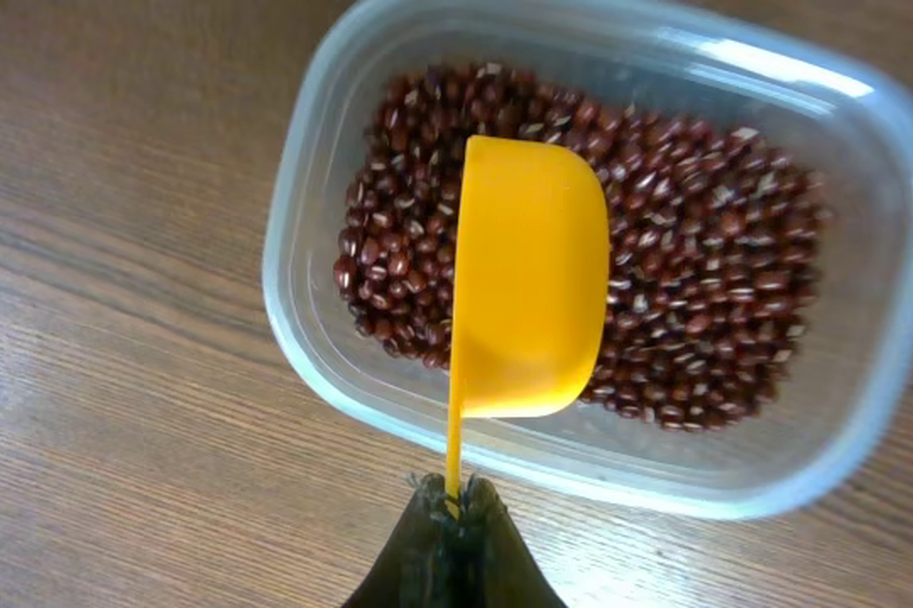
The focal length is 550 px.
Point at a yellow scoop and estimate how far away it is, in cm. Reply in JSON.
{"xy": [530, 279], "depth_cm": 10.1}
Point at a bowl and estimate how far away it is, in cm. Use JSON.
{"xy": [668, 58], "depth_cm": 14.9}
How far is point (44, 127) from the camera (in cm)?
21.9
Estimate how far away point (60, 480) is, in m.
0.231
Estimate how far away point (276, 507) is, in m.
0.225
